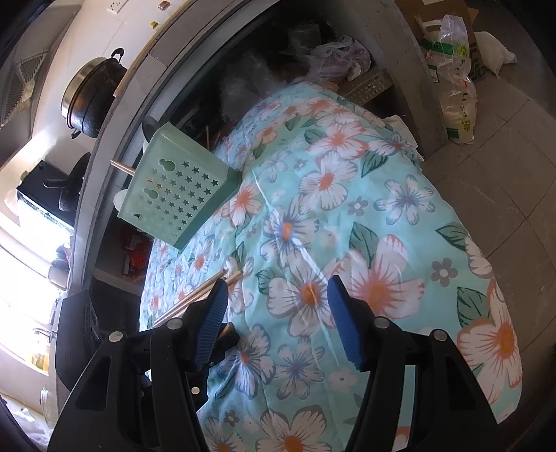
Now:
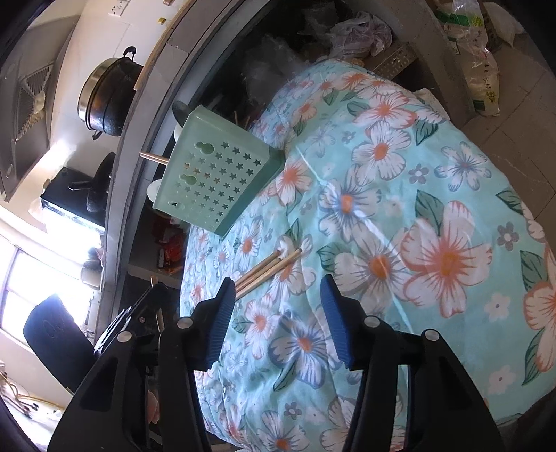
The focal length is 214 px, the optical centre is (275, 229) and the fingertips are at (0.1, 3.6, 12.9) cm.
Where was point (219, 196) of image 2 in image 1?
[178, 212]
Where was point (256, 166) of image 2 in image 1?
[213, 186]
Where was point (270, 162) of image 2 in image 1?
[227, 183]
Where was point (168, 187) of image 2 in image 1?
[132, 198]
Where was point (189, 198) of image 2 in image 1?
[150, 211]
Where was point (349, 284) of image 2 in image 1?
[281, 307]
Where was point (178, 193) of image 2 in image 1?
[141, 205]
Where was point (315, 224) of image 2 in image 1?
[258, 248]
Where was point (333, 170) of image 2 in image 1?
[281, 196]
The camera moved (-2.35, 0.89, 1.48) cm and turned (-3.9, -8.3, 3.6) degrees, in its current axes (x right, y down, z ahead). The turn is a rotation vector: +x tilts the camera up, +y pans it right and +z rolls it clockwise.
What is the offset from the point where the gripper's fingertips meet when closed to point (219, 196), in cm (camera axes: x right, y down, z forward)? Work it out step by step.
Match in image 1: (178, 212)
Lens distortion: small
With the camera's turn undone = (178, 212) rotated by (3.9, 8.3, -3.6) degrees = (212, 203)
Parallax in x = 212 − 219 = -7 px, too small to triangulate
Depth by eye ≈ 31.7 cm
Right of the camera ≈ -8.6 cm
Down from the camera ≈ -5.0 cm
From the fingertips = (right, down, depth) − fingertips = (-8.6, -5.0, 31.7) − (0.1, 3.6, 12.9) = (-8.7, -8.6, 18.8) cm
Is that point where the fingertips would close? no
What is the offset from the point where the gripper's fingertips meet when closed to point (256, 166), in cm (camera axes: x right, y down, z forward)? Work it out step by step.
Match in image 1: (213, 186)
Lens distortion: too large to triangulate
Depth by eye ≈ 28.3 cm
Right of the camera ≈ -2.6 cm
Down from the camera ≈ -8.7 cm
From the fingertips = (right, down, depth) − fingertips = (-2.6, -8.7, 28.3) − (0.1, 3.6, 12.9) = (-2.7, -12.3, 15.4) cm
Is that point where the fingertips would close? no
